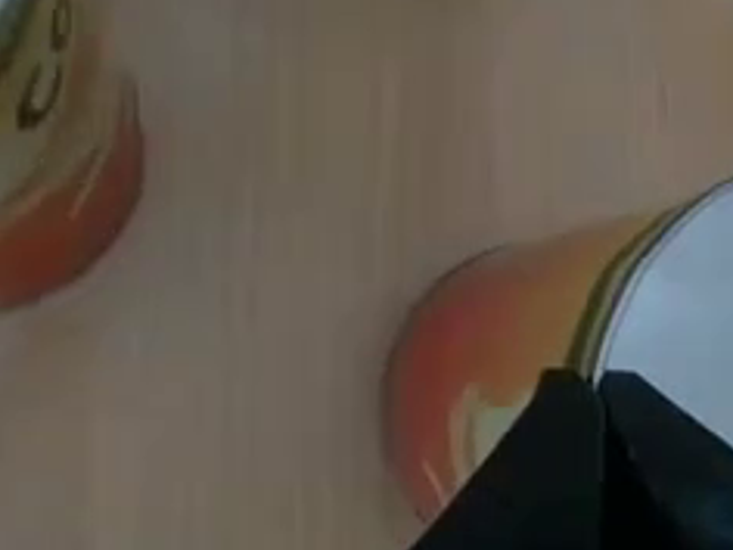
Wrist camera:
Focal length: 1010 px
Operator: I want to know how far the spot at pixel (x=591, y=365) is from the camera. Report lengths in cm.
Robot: 12 centimeters
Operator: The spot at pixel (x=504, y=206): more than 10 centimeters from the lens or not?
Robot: yes
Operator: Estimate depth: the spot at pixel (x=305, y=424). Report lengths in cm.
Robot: 21 centimeters
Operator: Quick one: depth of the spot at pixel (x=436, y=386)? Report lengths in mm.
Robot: 183 millimeters
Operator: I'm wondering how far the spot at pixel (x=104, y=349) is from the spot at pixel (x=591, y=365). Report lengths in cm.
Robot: 12 centimeters
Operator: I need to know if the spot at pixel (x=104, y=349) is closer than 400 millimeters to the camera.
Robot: yes
